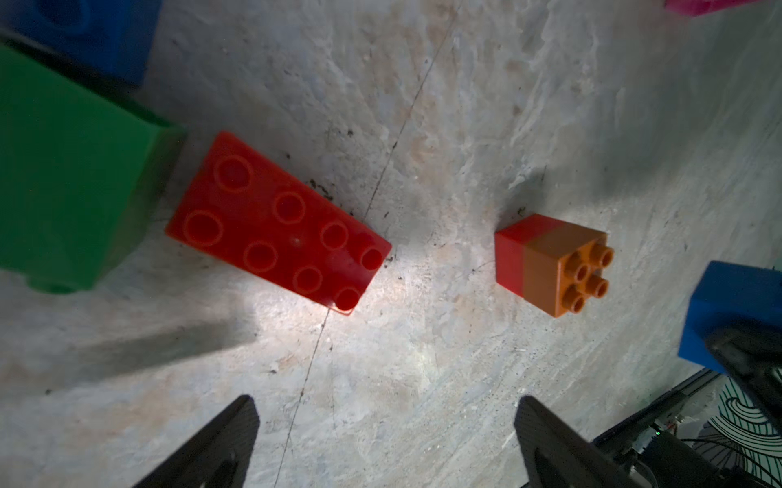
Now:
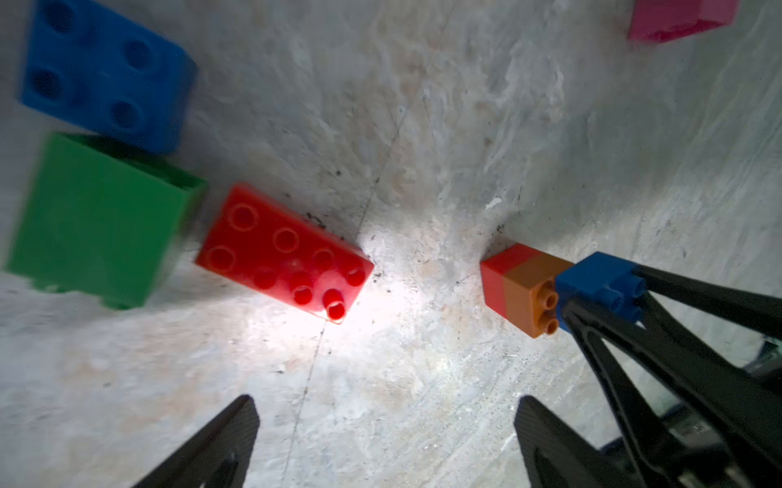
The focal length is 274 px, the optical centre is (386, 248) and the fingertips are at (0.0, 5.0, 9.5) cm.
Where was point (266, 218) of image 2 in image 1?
[264, 177]
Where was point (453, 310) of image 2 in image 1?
[466, 300]
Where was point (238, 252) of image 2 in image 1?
[226, 220]
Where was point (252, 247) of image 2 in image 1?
[245, 214]
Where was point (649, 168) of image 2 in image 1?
[667, 155]
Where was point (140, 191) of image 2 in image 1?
[86, 121]
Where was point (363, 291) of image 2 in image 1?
[374, 276]
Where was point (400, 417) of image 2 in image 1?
[404, 418]
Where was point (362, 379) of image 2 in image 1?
[366, 378]
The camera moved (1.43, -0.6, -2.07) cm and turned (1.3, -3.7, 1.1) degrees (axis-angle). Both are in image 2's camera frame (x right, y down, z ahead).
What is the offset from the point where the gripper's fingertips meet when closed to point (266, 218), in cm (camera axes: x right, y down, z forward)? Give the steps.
In image 1: (264, 177)
Lens distortion: small
Corrected for the turn = (264, 177) rotated by (-1.3, 3.7, -1.1) degrees = (284, 187)
Disparity in y = 187 - 218 = -31 px
Pixels from centre = 187 - 248 = -61 px
Depth = (focal length * move down - pixels from centre * move ahead) / disparity = (274 * (-0.6) - (-61) * (-2.07)) / (-31) = (-164.4 - 126.27) / (-31) = -290.67 / (-31) = 9.4 cm
Right of the camera = (x - centre x) * depth / focal length = (266 - 386) * 9.4 / 274 = -4.1 cm
Down from the camera = (y - centre y) * depth / focal length = (218 - 248) * 9.4 / 274 = -1.0 cm
Offset = (right, down, depth) - fingertips = (-4.1, -1.0, 9.4) - (0.0, 5.0, 9.5) = (-4.1, -6.0, -0.1) cm
Would the fingertips close on that exact spot? no
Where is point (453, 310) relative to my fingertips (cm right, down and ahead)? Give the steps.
In image 1: (466, 300)
Lens distortion: small
Corrected for the turn = (466, 300) rotated by (-1.3, 3.7, -1.1) degrees = (487, 306)
Disparity in x = 487 - 453 = 34 px
Pixels from centre = 487 - 386 = 101 px
Depth = (focal length * move right - pixels from centre * move ahead) / disparity = (274 * 1.43 - 101 * (-2.07)) / 34 = (391.82 - (-209.07)) / 34 = 600.89 / 34 = 17.7 cm
Right of the camera ≈ 4.3 cm
Down from the camera ≈ 3.7 cm
Offset = (right, down, depth) - fingertips = (4.3, 3.7, 17.7) - (0.0, 5.0, 9.5) = (4.3, -1.3, 8.2) cm
Would the fingertips close on that exact spot? no
